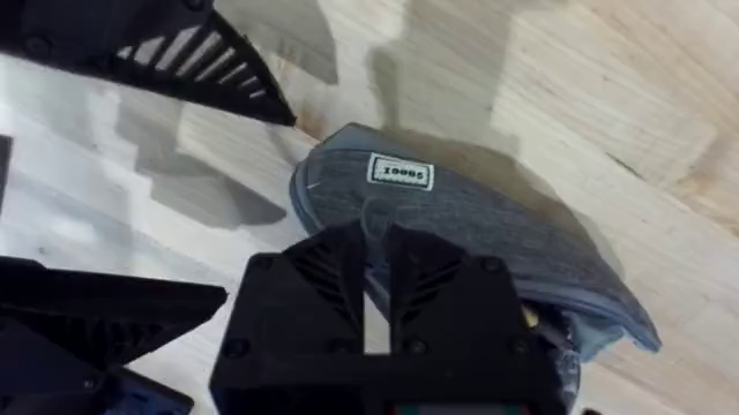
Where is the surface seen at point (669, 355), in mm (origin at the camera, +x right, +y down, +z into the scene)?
(229, 120, 327)

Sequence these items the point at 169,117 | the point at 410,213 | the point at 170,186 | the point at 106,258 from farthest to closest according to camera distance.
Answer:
the point at 106,258 > the point at 170,186 > the point at 169,117 > the point at 410,213

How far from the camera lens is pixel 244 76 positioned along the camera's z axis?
161 mm

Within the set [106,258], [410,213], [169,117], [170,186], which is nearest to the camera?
[410,213]

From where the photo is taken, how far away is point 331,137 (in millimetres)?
264

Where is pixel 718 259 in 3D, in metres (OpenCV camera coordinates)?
(0.236, 0.040, 0.288)

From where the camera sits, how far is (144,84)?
14.5 cm

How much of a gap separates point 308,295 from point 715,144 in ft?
0.887

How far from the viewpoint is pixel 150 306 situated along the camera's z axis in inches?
7.52

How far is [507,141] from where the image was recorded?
0.266 metres

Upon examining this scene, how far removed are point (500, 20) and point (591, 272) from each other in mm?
146

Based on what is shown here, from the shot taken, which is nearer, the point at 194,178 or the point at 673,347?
the point at 194,178

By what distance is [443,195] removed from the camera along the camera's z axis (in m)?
0.231

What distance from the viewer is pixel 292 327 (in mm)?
110

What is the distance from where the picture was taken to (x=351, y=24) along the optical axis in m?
0.246

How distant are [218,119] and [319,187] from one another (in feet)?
0.319

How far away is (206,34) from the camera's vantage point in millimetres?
142

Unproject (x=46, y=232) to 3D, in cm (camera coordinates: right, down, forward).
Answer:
(-25.6, 2.4, 32.9)

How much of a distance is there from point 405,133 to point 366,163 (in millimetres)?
44

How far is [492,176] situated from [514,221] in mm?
56

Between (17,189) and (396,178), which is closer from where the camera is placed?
(396,178)

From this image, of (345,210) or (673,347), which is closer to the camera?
(345,210)

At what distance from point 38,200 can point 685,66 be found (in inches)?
17.39
